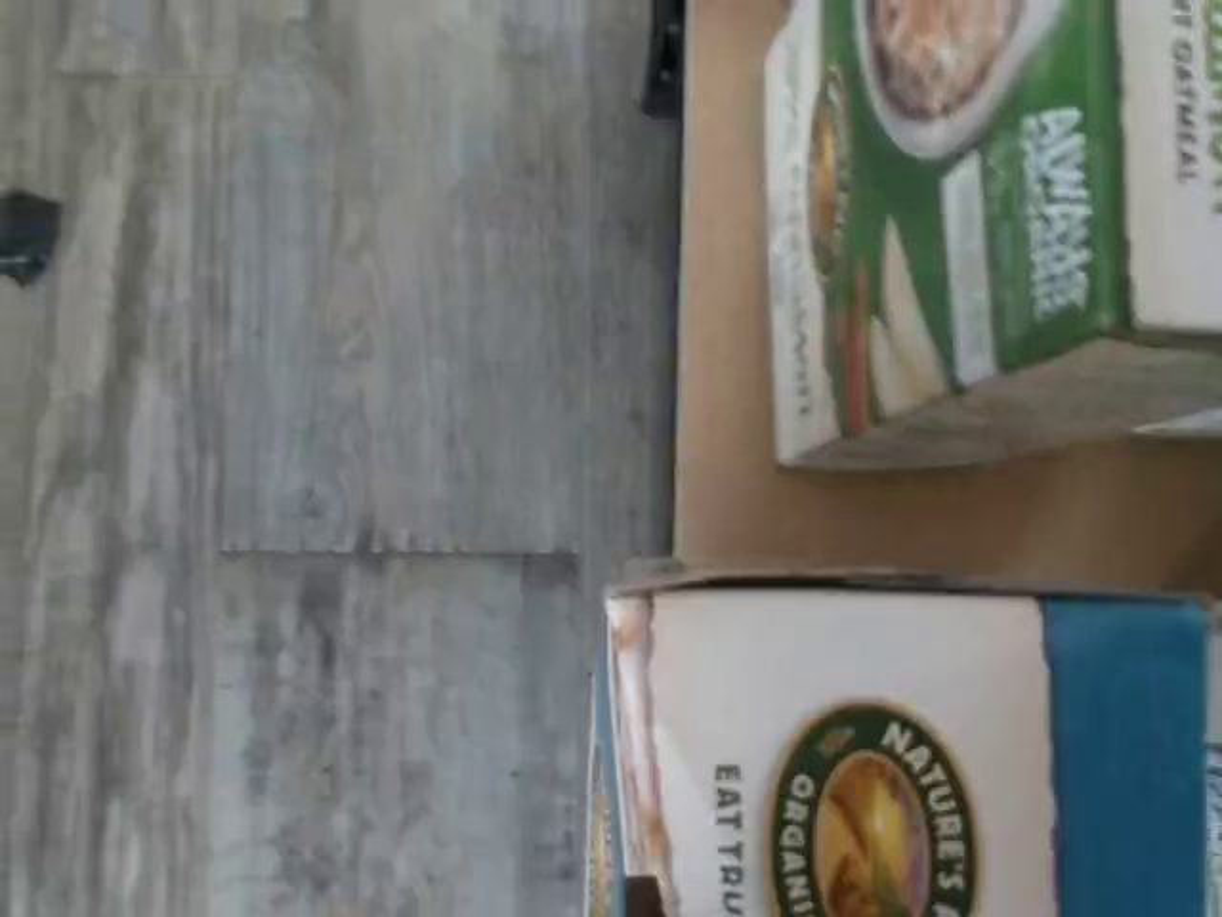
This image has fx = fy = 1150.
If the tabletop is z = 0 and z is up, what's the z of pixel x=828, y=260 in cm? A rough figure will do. 8 cm
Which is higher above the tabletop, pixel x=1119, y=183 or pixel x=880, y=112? pixel x=1119, y=183
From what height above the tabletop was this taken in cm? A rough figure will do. 35 cm
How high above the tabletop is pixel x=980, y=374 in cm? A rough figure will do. 16 cm
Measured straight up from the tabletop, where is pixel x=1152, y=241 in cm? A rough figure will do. 20 cm
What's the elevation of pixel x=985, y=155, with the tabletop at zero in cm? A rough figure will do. 17 cm
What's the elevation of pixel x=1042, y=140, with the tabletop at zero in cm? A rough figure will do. 19 cm
